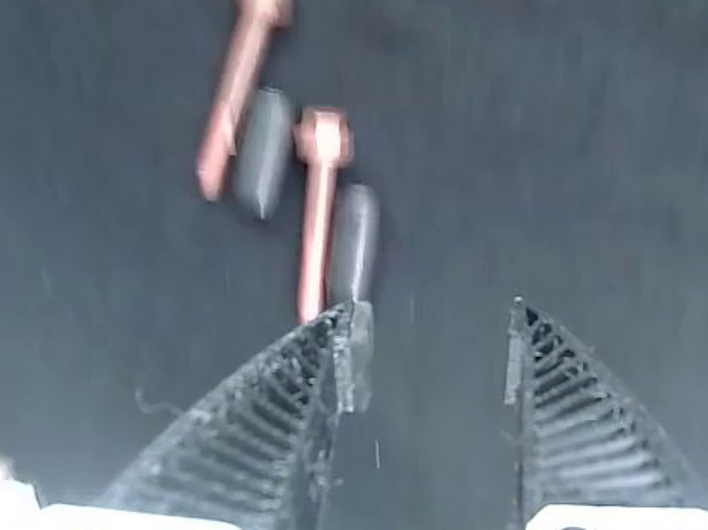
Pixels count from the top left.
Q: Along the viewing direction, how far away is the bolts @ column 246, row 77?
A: It's roughly 24.6 cm from the lens.
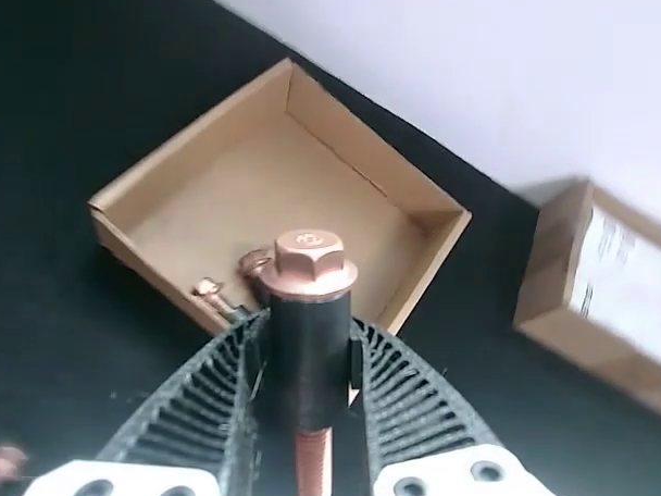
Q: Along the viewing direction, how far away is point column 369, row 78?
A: It's roughly 36.7 cm from the lens.
